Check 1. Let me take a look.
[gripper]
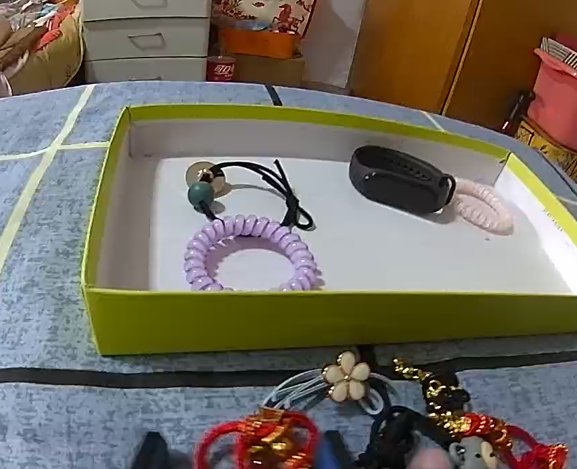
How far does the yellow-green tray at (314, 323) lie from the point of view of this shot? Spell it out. fourteen centimetres
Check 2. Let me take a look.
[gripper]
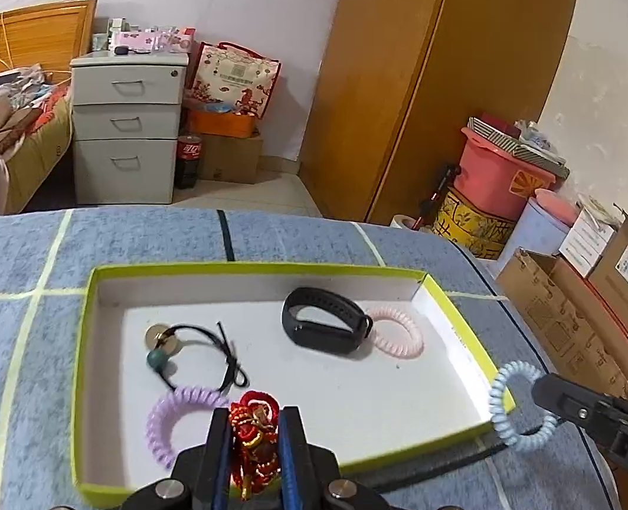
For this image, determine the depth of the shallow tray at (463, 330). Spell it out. twenty-eight centimetres
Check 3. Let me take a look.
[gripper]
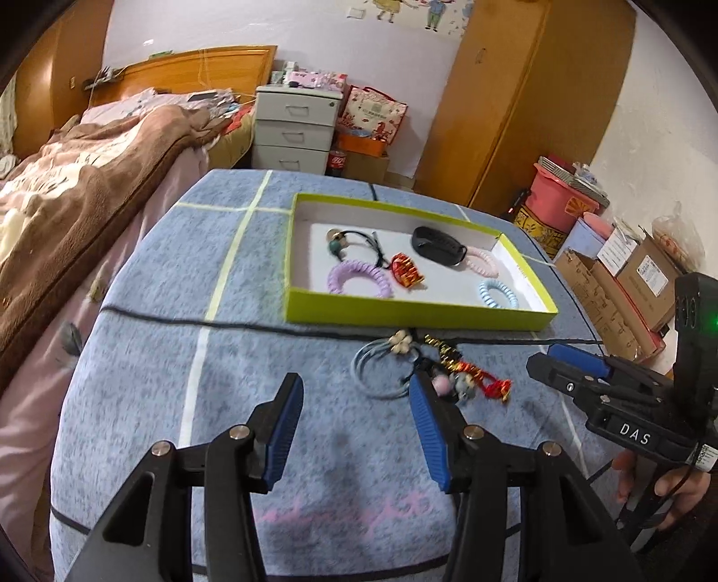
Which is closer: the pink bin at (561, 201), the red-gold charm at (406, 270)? the red-gold charm
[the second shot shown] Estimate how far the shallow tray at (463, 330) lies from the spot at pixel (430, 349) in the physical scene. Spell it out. three centimetres
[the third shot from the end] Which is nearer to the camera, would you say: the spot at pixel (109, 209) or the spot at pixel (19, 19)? the spot at pixel (109, 209)
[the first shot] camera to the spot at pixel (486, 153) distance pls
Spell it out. twenty-nine centimetres
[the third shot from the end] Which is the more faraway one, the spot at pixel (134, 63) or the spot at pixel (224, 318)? the spot at pixel (134, 63)
